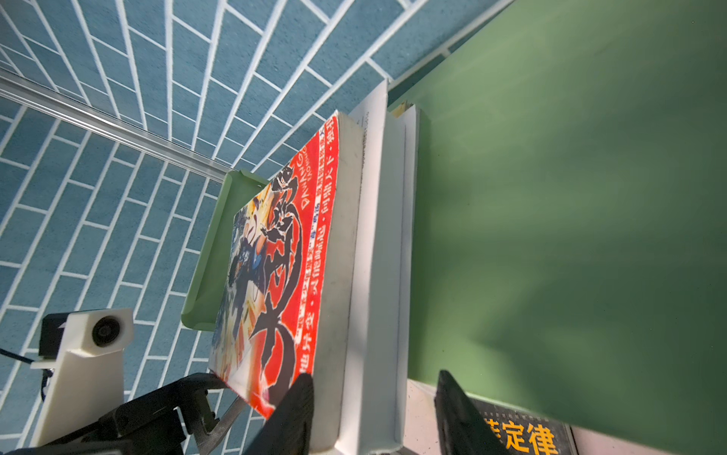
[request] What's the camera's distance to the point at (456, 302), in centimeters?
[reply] Approx. 12.2 centimeters.
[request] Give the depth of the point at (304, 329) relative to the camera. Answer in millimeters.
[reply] Approx. 115 millimeters.
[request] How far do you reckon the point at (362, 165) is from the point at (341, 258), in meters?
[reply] Approx. 0.050 meters.
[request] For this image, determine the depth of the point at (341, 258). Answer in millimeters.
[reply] Approx. 119 millimeters.
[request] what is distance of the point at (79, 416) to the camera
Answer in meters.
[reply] Approx. 0.166 meters.
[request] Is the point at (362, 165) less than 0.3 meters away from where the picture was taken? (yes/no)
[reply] Yes.
